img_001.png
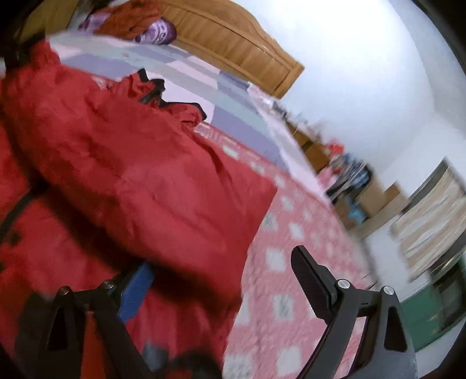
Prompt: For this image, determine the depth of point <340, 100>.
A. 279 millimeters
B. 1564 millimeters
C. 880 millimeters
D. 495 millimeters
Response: B. 1564 millimeters

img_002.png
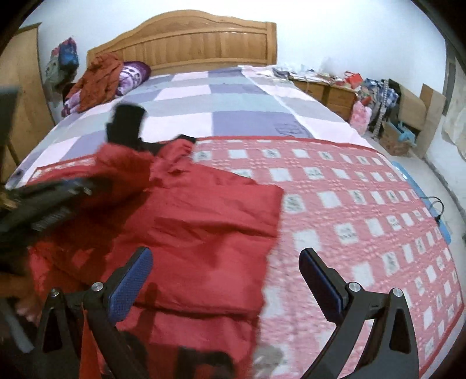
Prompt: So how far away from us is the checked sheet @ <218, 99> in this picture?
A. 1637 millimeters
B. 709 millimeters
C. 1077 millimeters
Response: B. 709 millimeters

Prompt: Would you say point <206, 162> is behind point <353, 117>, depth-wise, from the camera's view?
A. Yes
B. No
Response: B. No

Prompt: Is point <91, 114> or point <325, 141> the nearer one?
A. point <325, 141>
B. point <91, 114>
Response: A. point <325, 141>

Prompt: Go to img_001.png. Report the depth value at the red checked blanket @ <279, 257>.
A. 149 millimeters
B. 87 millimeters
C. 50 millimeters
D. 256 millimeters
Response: D. 256 millimeters

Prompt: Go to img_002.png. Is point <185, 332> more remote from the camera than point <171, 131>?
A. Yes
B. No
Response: B. No

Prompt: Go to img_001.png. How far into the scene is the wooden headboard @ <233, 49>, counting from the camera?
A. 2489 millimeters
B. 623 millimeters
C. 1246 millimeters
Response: C. 1246 millimeters

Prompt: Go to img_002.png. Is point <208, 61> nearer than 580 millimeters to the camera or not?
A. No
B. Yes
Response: A. No

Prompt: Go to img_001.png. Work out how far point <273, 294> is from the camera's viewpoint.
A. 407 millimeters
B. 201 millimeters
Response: B. 201 millimeters

